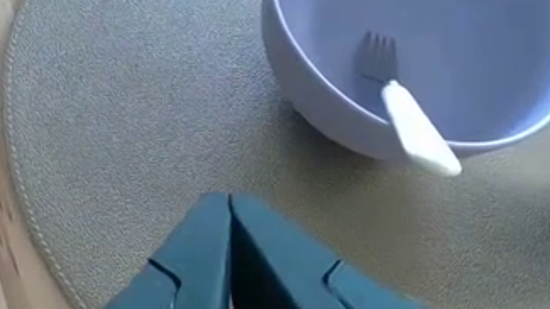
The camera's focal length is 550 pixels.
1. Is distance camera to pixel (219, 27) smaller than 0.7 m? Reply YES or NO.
YES.
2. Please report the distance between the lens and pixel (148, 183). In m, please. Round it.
The camera is 0.27 m from pixel (148, 183).
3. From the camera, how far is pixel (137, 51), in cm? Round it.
I'd say 29 cm.
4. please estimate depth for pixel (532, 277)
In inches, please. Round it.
Looks like 12 in.
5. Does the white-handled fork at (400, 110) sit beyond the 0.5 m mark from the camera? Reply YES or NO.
NO.
